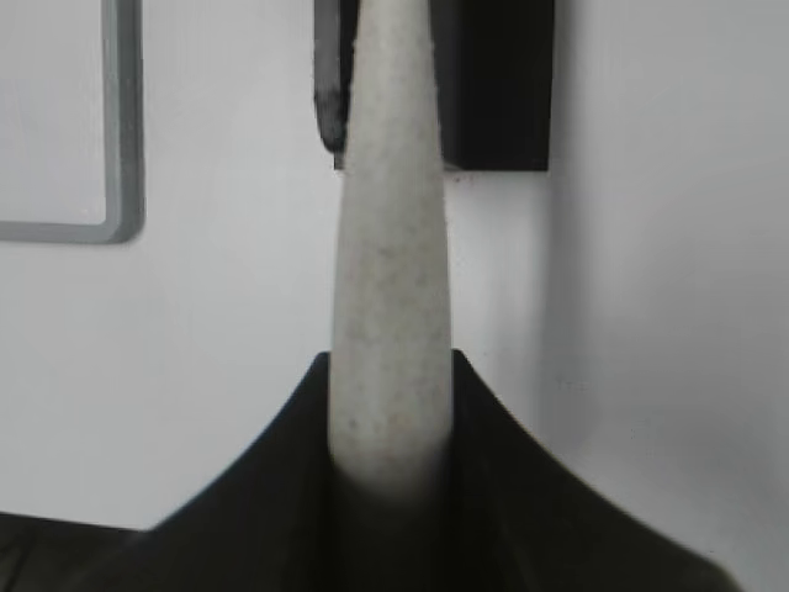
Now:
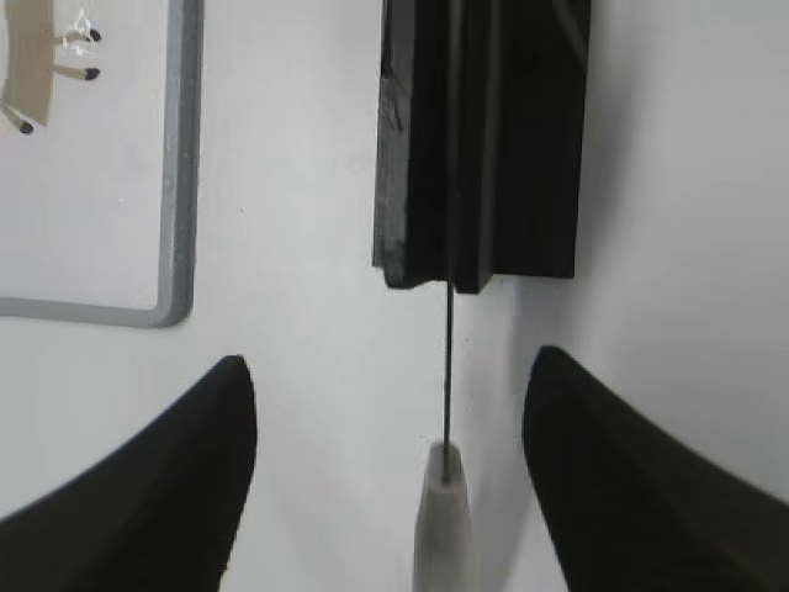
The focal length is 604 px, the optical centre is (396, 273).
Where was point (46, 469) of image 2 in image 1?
[5, 395]
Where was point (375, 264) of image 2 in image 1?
[335, 167]
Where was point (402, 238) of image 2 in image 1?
[337, 87]
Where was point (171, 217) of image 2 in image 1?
[115, 124]
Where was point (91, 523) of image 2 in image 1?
on the gripper
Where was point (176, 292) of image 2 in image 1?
[126, 205]
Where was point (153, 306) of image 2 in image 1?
[102, 220]
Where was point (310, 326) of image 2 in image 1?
[270, 236]
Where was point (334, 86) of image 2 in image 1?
out of view
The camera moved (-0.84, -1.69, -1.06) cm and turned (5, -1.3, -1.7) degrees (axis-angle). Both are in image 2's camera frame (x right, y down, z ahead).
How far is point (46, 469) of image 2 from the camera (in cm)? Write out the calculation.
Match in image 1: (5, 395)
Lens distortion: small
With the camera's turn undone = (5, 395) rotated by (-5, 1.3, 1.7) degrees = (12, 437)
Shift in x = 12 - 46 = -34 px
Pixels from centre = 12 - 396 = -384 px
Depth = (focal length × move right - pixels from centre × move ahead) / shift = (604 × (-0.84) - (-384) × (-1.06)) / (-34) = (-507.36 - 407.04) / (-34) = -914.4 / (-34) = 26.9 cm
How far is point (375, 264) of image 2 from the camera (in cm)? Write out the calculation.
Match in image 1: (335, 167)
Lens distortion: small
With the camera's turn undone = (335, 167) rotated by (-5, 1.3, 1.7) degrees = (352, 219)
Shift in y = 219 - 264 = -45 px
Pixels from centre = 219 - 273 = -54 px
Depth = (focal length × move down - pixels from centre × move ahead) / shift = (604 × (-1.69) - (-54) × (-1.06)) / (-45) = (-1020.76 - 57.24) / (-45) = -1078 / (-45) = 24.0 cm
